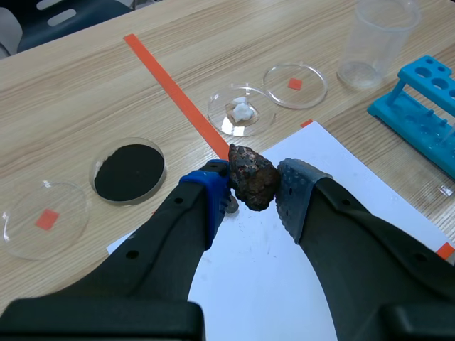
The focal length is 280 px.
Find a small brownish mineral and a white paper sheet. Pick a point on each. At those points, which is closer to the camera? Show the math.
Small brownish mineral: at (254, 177), depth: about 12.7 cm
White paper sheet: at (257, 289), depth: about 26.5 cm
Comparison: 12.7 < 26.5
Answer: small brownish mineral
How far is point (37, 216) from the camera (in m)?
0.303
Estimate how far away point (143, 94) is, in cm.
39.8
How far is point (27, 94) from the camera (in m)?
0.399
